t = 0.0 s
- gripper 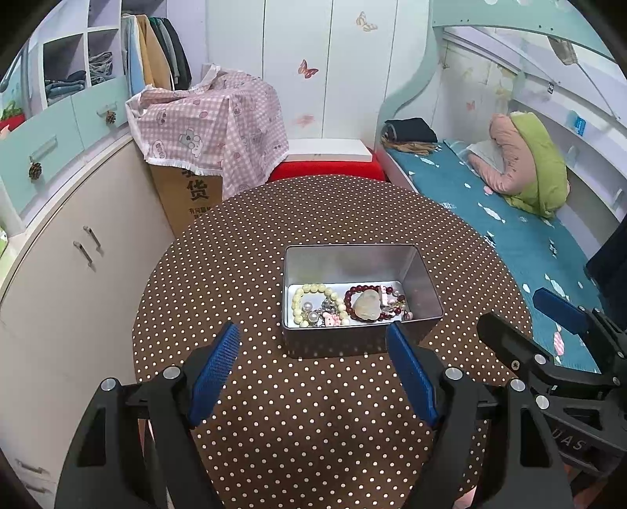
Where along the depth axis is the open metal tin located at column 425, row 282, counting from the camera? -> around 0.232 m
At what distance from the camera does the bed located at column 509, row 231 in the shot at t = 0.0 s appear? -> around 0.872 m
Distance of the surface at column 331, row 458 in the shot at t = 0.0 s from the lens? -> around 0.167 m
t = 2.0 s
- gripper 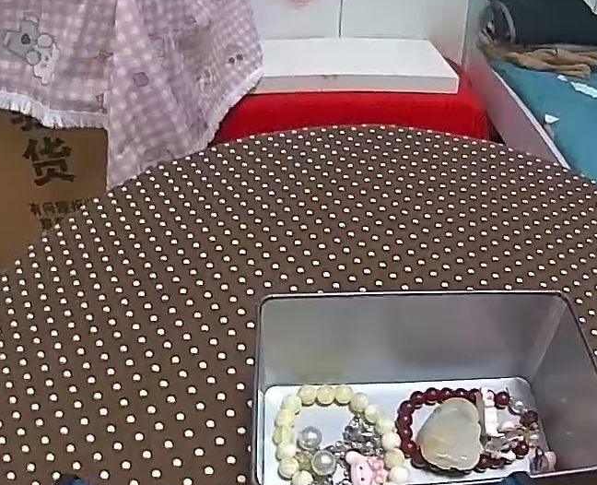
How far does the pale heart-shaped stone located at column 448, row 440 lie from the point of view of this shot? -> around 0.251 m
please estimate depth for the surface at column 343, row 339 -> around 0.267 m
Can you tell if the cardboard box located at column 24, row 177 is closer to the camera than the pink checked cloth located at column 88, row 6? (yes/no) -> no
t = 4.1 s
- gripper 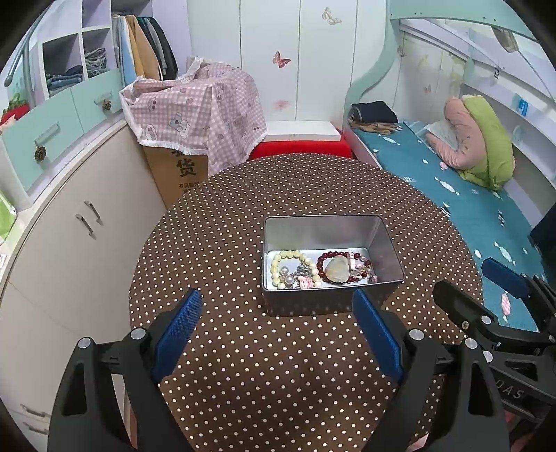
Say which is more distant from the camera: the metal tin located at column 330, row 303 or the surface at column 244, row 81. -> the surface at column 244, row 81
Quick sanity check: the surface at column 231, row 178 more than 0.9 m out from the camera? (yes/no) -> no
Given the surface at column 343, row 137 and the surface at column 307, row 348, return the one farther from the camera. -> the surface at column 343, row 137
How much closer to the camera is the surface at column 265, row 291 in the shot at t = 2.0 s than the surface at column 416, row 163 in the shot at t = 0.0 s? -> 0.881 m
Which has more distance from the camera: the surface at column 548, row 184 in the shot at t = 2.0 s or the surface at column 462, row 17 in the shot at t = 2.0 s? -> the surface at column 462, row 17 in the shot at t = 2.0 s
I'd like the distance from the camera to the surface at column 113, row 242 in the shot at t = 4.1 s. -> around 0.715 m
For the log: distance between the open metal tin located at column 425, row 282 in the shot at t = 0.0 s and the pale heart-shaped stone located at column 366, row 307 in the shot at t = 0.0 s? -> around 0.072 m
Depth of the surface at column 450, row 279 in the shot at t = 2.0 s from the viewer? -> around 0.356 m
